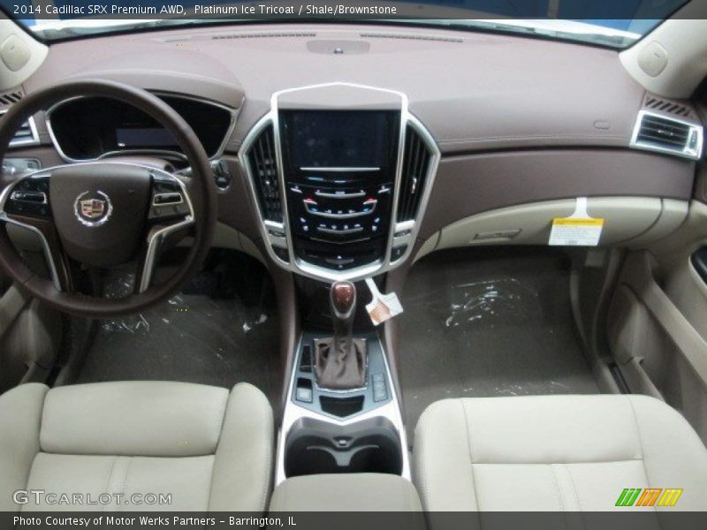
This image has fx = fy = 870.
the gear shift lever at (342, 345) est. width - 0.09 meters
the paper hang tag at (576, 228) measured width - 0.11 meters
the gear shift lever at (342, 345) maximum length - 0.20 meters
